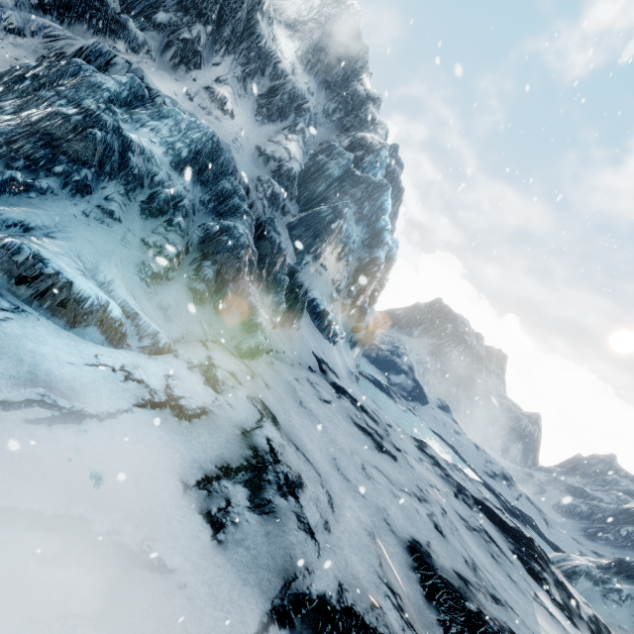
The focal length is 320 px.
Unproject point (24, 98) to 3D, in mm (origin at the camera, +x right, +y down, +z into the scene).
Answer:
(-8196, -6115, 8875)

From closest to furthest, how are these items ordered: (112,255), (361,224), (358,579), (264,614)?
(264,614)
(358,579)
(112,255)
(361,224)

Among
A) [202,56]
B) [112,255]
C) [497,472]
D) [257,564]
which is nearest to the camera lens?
[257,564]

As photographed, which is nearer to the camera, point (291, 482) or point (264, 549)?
point (264, 549)

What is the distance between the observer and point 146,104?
427 inches

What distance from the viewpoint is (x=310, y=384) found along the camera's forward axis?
44.7 feet

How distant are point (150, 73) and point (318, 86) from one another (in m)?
19.6

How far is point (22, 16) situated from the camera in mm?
11492

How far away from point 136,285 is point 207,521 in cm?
548

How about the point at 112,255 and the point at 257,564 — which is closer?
the point at 257,564

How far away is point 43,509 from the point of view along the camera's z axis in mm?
3318

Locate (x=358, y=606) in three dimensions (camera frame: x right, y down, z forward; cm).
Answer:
(63, 447, 489)

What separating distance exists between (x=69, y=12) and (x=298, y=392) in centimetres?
1909

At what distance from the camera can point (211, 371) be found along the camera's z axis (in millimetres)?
7609

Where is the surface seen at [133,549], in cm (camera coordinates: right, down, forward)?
(-209, 264, 360)

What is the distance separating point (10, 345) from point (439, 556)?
10.5 metres

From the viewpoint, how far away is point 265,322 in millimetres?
12789

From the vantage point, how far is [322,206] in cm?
2422

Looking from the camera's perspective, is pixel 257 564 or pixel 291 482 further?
pixel 291 482

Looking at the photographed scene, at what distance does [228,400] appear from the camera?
23.5 feet

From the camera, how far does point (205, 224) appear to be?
10430 millimetres

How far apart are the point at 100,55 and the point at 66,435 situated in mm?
12894

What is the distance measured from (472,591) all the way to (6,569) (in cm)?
921
